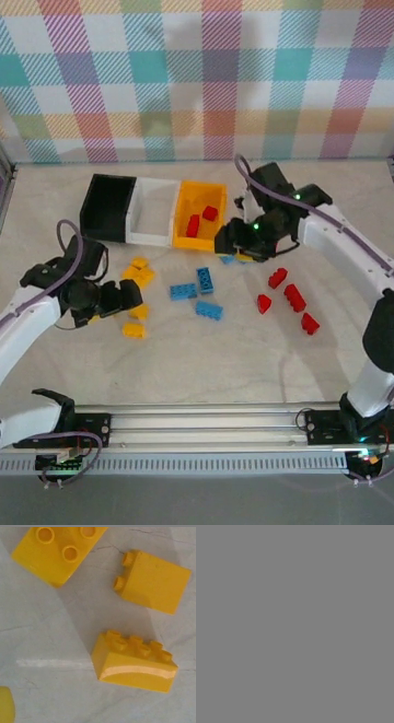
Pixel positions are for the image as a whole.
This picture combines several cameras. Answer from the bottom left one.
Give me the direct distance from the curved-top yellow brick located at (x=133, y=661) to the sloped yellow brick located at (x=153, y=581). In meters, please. The distance is about 0.050 meters.
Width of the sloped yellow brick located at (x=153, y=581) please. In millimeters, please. 42 millimeters, roughly.
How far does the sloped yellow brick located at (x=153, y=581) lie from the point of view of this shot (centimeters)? I'd estimate 17.1 centimeters.
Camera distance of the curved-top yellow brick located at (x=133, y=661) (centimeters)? Close to 16.1 centimeters.
